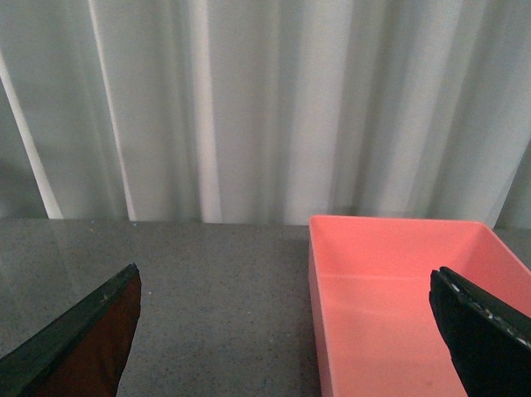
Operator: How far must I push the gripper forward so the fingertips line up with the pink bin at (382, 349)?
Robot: Something like 20.1cm.
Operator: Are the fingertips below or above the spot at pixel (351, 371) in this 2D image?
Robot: The fingertips appear above the spot at pixel (351, 371) in the 2D image.
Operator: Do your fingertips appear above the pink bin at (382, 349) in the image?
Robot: Yes.
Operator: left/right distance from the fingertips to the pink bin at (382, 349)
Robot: Close to 15.3cm to the right.
